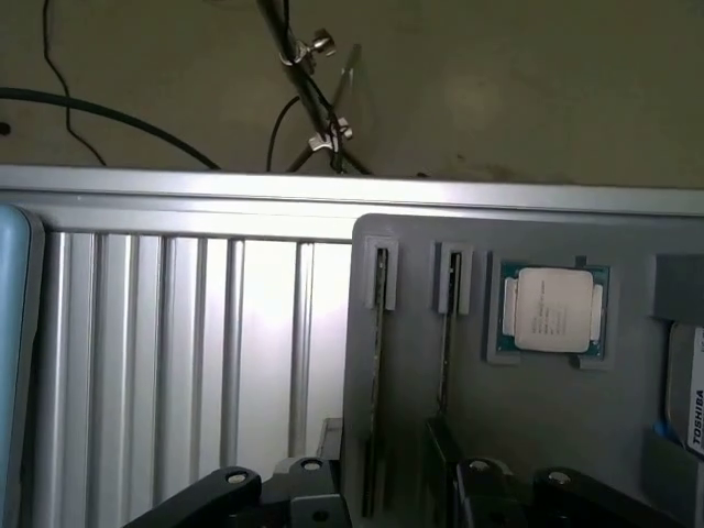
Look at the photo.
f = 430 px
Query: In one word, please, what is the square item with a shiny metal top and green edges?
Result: Processor
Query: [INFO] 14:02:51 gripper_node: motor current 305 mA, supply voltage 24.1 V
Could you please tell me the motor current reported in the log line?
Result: The motor current reported is 305 mA.
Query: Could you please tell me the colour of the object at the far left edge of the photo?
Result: The object at the far left edge is light blue.
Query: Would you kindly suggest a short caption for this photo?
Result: Computer parts in a grey tray below a robot gripper's view
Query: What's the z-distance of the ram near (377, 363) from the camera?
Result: ~22.5 centimeters
